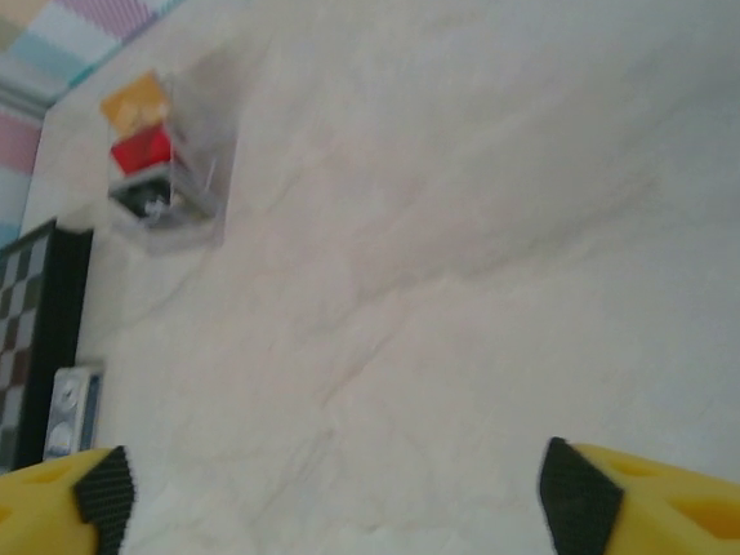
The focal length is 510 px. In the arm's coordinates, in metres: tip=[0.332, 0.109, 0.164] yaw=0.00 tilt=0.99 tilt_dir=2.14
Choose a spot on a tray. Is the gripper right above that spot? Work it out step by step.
Tray: pixel (200, 183)
Where the gripper would land: (575, 458)
Gap right in the image ≈ -0.245 m
Gap up in the image ≈ 0.206 m
Image right, in the arm's axes = (cos(yaw), sin(yaw)) = (cos(0.00), sin(0.00)) = (1.000, 0.000)
Image up, in the arm's axes = (-sin(yaw), cos(yaw)) = (0.000, 1.000)
Move = gap right * image right + gap up * image up = -0.245 * (1.000, 0.000) + 0.206 * (0.000, 1.000) = (-0.245, 0.206) m
Target = tip + move = (0.332, 0.109) + (-0.245, 0.206) = (0.087, 0.315) m
Length of the move = sqrt((-0.245)^2 + 0.206^2) = 0.320 m
Lined up (within 0.02 m)? 0.320 >= 0.02, so no
